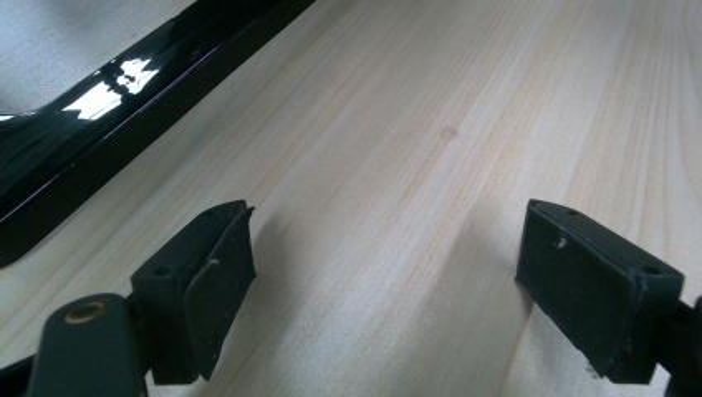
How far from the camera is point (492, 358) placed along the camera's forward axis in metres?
0.09

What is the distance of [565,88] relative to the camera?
14.1 cm

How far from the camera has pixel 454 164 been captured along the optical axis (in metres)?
0.12

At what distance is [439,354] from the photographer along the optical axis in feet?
0.31

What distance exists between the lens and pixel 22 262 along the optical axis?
0.10 metres

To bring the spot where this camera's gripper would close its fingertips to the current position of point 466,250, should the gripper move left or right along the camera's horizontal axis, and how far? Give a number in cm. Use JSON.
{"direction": "right", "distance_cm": 2.5}

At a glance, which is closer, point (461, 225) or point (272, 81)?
point (461, 225)

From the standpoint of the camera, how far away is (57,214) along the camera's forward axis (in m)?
0.11

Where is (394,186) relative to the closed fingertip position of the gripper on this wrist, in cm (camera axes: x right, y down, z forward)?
(0.5, -1.2, 0.5)

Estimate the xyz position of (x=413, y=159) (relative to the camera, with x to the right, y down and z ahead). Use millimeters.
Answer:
(21, -14, 124)

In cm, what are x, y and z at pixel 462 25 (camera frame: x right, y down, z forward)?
(4.9, -7.7, 15.8)

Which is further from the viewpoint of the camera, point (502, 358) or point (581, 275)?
point (502, 358)

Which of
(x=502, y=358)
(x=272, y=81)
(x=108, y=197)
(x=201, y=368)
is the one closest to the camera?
(x=201, y=368)

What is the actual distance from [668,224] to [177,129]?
0.546ft

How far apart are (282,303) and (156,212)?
5.0 cm

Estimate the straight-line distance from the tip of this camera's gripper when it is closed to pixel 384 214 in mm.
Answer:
3

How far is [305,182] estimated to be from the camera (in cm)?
11.9

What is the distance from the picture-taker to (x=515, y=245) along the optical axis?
0.359 feet

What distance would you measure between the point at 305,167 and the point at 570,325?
0.281 feet

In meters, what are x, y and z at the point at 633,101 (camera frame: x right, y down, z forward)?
(0.109, -0.038, 0.138)

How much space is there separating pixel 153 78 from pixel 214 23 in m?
0.03

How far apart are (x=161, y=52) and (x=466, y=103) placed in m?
0.11

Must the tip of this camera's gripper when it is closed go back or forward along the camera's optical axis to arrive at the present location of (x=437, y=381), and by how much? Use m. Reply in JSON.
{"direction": "back", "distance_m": 0.022}

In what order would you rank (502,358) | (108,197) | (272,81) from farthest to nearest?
(272,81), (108,197), (502,358)

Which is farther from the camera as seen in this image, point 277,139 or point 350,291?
point 277,139

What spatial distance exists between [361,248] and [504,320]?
1.75 inches

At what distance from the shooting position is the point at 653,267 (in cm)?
5.7
